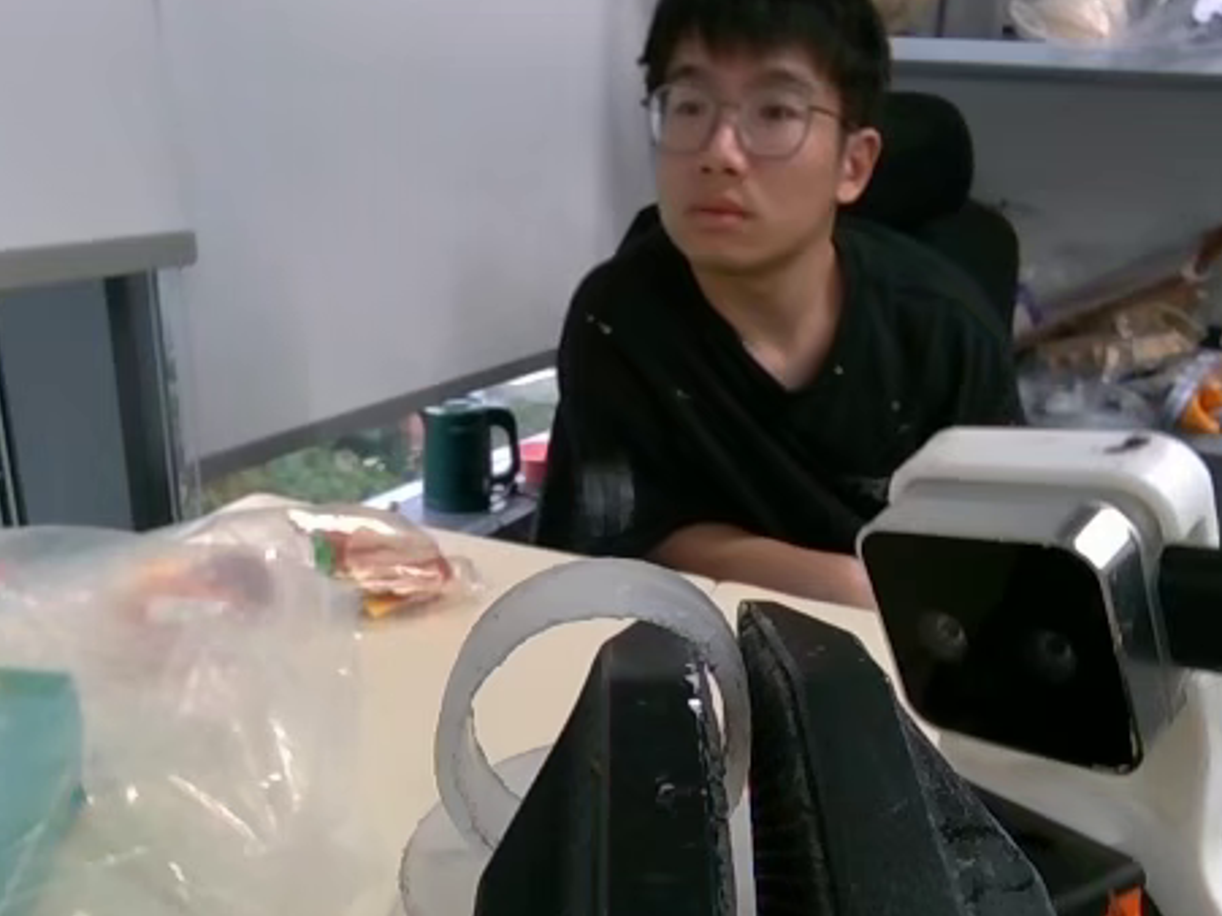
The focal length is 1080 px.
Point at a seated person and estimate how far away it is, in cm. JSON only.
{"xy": [787, 318], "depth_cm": 90.9}
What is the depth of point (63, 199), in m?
0.832
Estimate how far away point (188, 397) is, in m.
1.002
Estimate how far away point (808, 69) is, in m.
0.813
